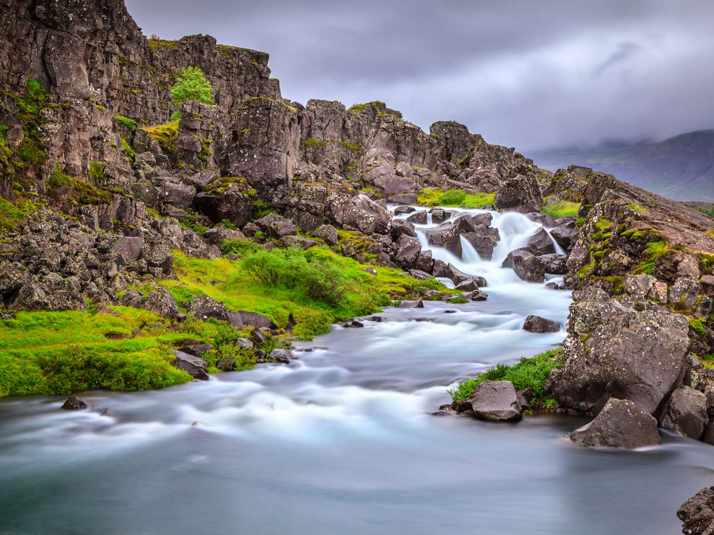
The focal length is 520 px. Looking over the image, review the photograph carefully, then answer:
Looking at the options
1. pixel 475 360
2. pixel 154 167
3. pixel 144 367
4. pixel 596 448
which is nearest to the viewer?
pixel 596 448

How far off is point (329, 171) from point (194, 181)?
1192 inches

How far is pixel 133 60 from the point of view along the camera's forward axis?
75095 millimetres

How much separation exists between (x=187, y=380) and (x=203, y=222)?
967 inches

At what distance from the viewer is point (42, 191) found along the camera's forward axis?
25725 mm

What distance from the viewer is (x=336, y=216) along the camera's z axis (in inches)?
1794

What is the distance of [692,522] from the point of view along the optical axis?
26.8ft

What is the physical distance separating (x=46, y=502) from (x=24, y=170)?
20239mm

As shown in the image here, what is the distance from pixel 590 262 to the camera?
30.8 m

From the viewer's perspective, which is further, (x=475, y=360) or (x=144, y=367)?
(x=475, y=360)

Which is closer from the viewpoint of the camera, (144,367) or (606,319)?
(606,319)

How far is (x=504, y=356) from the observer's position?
20.7m

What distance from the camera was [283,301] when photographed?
2840 centimetres

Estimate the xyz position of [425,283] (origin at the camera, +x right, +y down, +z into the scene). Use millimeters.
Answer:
(4966, 1121, 37183)

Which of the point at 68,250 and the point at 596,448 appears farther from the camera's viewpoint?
the point at 68,250

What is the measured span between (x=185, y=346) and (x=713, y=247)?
22.6 m

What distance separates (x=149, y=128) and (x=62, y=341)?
35.4 meters

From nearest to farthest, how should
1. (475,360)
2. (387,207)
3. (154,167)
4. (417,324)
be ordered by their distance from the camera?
(475,360) < (417,324) < (154,167) < (387,207)

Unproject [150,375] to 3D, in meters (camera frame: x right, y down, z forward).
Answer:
(-6.85, 3.59, 17.23)

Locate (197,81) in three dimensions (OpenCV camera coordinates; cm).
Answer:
(-2453, -2866, 8011)

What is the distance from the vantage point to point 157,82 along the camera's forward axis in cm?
7794

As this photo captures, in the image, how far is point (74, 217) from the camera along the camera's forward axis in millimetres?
25640

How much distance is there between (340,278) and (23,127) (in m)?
18.2
